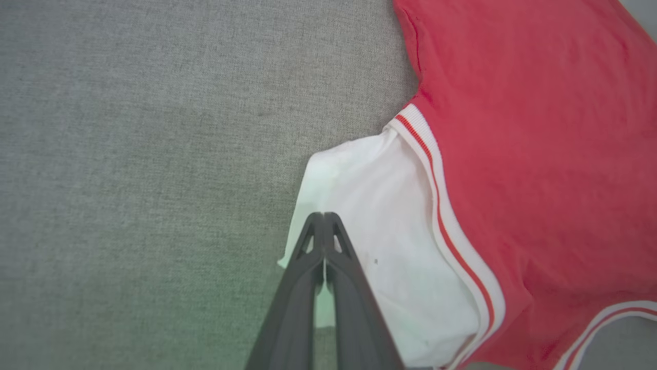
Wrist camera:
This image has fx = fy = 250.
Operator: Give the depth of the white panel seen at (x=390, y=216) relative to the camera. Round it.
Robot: I'd estimate 13 cm.
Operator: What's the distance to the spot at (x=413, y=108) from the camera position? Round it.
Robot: About 14 cm.
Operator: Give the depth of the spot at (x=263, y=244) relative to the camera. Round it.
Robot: About 13 cm from the camera.
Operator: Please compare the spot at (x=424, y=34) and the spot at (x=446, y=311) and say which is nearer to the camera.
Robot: The nearer one is the spot at (x=446, y=311).
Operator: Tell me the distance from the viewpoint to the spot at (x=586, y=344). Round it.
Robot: The depth is 15 cm.
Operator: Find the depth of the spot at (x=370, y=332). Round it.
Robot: I'd estimate 6 cm.
